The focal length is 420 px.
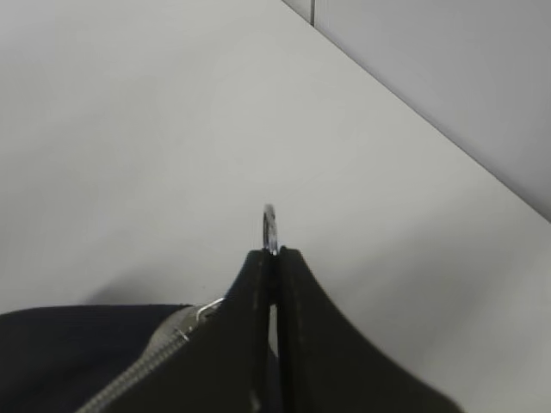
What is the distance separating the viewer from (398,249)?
1.079 ft

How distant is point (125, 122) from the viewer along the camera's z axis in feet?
1.351

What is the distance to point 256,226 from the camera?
350mm

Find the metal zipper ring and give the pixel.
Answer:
[269, 225]

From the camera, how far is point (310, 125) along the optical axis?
0.396 metres

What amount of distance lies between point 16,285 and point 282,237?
21.6 cm

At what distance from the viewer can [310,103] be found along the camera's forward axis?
40.8 cm

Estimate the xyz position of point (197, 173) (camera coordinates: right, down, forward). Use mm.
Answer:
(-72, -16, 379)

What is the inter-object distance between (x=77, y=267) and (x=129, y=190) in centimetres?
7.6

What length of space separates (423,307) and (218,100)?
0.863 ft

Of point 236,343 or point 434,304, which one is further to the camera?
point 434,304

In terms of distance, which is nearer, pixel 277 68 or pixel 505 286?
pixel 505 286

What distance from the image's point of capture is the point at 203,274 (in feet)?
1.097

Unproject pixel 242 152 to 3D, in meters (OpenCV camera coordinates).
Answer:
(-0.032, -0.035, 0.386)

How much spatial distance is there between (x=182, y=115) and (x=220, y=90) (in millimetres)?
47

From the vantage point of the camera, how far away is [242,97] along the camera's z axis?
16.40 inches

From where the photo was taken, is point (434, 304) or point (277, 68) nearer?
point (434, 304)

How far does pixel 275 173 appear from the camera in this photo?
0.373 meters
